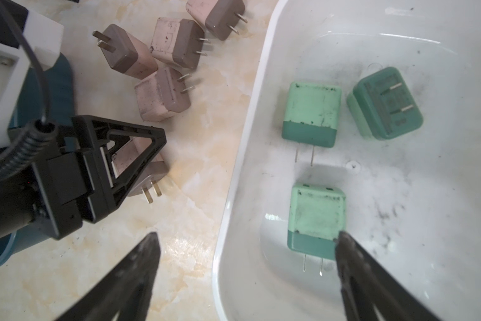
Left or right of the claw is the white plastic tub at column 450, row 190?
Right, judging by the image.
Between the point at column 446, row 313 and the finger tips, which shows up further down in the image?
The point at column 446, row 313 is further down in the image.
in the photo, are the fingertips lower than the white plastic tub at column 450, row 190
Yes.
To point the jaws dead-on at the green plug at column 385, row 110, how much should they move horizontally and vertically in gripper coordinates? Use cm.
Move the gripper 9 centimeters right and 4 centimeters up.
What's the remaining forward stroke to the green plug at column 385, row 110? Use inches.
Roughly 3 inches.
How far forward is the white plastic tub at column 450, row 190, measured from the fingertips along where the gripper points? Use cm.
Roughly 6 centimeters.
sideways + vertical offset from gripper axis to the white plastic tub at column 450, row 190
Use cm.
You'd move 15 centimeters right and 2 centimeters down.
